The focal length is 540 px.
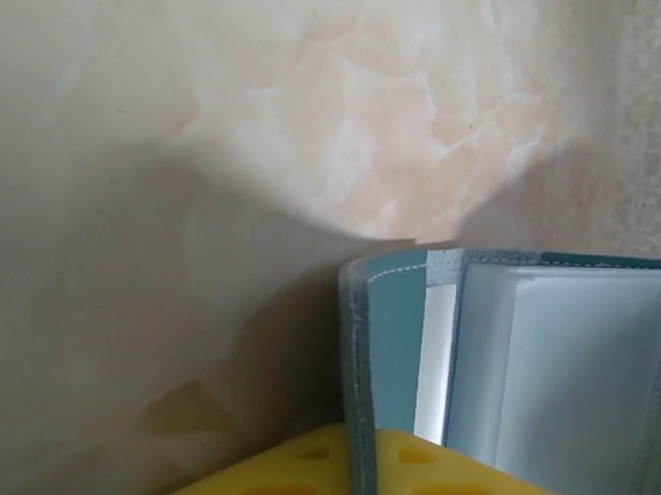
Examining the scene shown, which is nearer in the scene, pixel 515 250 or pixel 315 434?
pixel 315 434

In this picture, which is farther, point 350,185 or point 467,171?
point 467,171

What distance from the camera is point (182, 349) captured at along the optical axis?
0.071m

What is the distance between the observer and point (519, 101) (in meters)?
0.140

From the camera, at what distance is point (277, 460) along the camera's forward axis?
7.7 centimetres

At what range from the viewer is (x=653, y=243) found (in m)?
0.321

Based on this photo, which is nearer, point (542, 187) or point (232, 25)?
point (232, 25)

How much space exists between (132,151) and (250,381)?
38mm

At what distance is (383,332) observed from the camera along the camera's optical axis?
9.9 cm

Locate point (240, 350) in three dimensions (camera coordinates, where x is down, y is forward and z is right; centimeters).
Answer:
(1.5, 7.8, -1.3)

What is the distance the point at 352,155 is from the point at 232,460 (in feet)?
0.171

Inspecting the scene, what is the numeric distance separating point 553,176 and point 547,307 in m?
0.064

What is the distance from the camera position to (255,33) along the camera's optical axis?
73 millimetres

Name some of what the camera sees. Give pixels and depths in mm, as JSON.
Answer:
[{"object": "teal-blue folding wallet", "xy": [587, 364], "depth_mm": 127}]

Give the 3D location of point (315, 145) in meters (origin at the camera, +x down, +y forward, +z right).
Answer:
(-0.016, 0.084, -0.002)

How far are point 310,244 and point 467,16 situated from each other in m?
0.065

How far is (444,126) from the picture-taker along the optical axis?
11.3 centimetres

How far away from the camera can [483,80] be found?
0.404 ft
